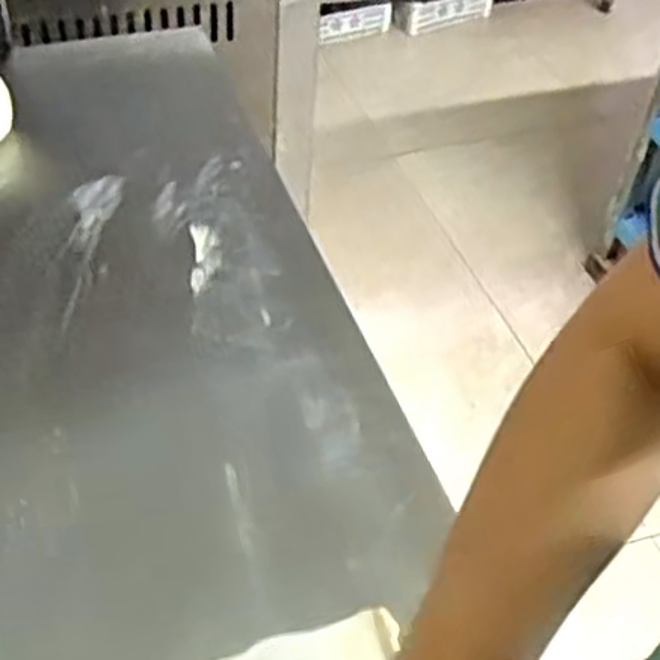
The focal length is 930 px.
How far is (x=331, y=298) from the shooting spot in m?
0.716

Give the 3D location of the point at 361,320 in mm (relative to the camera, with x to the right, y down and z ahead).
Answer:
(59, -15, 1786)

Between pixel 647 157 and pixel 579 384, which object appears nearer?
pixel 579 384

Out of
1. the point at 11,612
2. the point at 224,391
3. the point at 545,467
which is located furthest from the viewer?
the point at 224,391

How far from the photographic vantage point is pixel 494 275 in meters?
2.022

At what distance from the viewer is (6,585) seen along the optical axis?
575 mm

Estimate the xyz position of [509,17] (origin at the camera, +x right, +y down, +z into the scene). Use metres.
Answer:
(0.502, -0.872, 2.761)

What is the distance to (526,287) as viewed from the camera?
6.572 ft

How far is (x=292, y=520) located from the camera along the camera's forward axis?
582 millimetres

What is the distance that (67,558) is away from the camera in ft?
1.913

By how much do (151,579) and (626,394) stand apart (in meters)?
0.351

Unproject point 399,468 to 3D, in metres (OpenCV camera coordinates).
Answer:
(0.046, 0.092, 0.612)

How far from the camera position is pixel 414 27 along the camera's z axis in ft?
8.465

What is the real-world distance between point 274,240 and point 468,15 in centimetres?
212.0

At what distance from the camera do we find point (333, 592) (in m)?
0.571

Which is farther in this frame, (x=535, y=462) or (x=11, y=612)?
(x=11, y=612)

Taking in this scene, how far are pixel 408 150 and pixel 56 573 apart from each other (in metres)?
1.709

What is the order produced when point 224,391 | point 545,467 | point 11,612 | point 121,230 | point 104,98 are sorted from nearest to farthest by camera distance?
1. point 545,467
2. point 11,612
3. point 224,391
4. point 121,230
5. point 104,98

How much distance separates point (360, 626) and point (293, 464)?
122 millimetres

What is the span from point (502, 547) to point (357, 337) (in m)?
0.312

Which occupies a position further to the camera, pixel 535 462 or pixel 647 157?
pixel 647 157

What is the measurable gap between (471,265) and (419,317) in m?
0.254

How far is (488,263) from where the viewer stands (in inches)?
80.18
